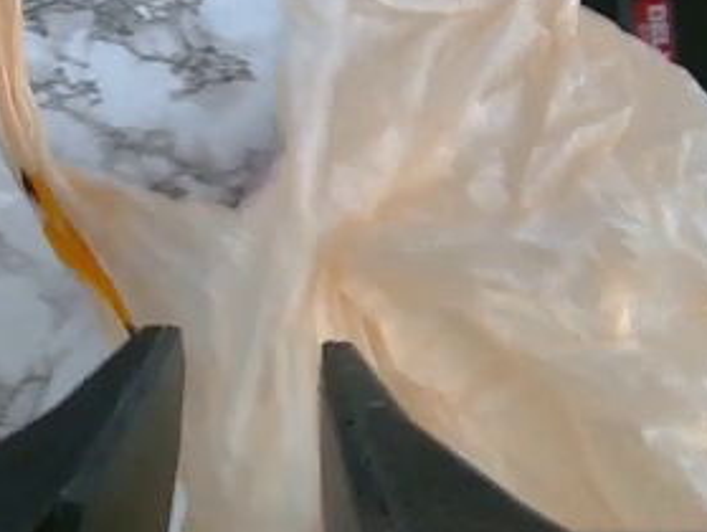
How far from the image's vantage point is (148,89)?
0.49 metres

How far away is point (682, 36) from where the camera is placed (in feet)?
2.42

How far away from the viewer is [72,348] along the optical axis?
1.471 ft

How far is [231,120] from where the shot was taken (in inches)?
21.59

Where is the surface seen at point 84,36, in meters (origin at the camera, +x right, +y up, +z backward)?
(-0.127, 0.108, -0.458)

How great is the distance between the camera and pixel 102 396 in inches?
4.38

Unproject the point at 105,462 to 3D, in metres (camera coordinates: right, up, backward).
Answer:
(-0.024, -0.019, -0.093)

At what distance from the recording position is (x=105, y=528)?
77mm

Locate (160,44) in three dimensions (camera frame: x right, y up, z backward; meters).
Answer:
(-0.099, 0.114, -0.501)

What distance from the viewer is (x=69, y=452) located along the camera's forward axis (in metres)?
0.10

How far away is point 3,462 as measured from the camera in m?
0.09

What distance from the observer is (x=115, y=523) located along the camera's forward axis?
0.255 feet
